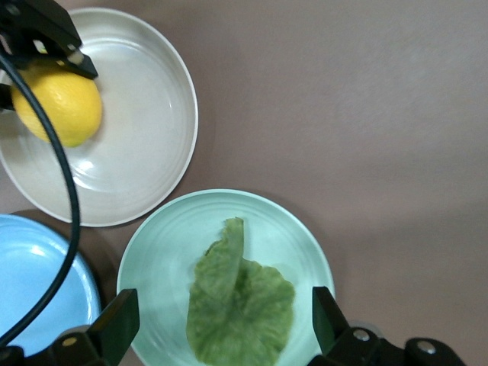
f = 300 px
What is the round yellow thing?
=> A lemon.
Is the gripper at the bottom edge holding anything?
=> No, nothing between its jaws.
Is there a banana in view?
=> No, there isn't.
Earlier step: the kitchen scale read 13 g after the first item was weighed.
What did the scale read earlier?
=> The scale read 13 g.
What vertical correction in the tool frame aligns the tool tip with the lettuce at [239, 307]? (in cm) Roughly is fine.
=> 7 down
